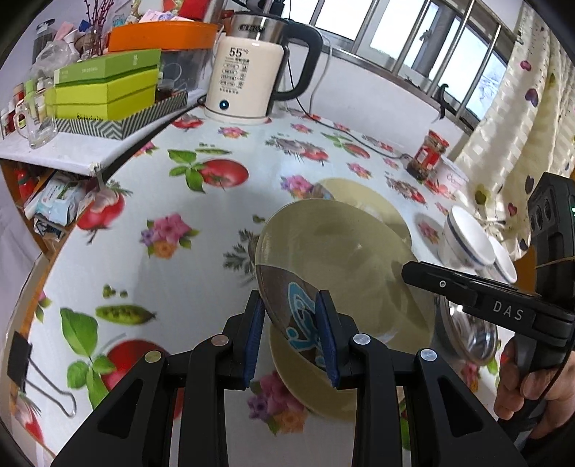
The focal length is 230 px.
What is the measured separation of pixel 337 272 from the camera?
0.160 metres

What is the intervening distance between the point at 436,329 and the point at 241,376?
250mm

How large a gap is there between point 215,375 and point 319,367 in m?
0.062

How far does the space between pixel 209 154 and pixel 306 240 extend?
0.727ft

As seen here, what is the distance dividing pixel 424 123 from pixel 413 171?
0.806 ft

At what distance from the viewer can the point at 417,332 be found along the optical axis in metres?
0.144

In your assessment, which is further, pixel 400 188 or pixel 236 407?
pixel 400 188

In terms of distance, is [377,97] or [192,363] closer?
[192,363]

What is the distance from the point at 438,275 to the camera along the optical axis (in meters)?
0.133

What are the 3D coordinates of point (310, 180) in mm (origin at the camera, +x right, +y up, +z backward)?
(34, 78, -324)

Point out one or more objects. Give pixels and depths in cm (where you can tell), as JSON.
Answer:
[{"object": "steel bowl", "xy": [472, 335]}, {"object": "white kettle", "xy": [249, 76], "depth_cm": 33.2}]

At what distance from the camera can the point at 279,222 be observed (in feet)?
0.488

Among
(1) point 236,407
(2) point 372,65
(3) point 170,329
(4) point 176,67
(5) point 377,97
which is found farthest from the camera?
(5) point 377,97

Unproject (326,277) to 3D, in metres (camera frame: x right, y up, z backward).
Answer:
(0.027, -0.030, -0.153)

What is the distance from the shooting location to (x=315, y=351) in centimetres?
10.7

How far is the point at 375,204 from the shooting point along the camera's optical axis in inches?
12.33

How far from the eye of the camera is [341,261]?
0.167 meters

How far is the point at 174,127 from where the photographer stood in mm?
330
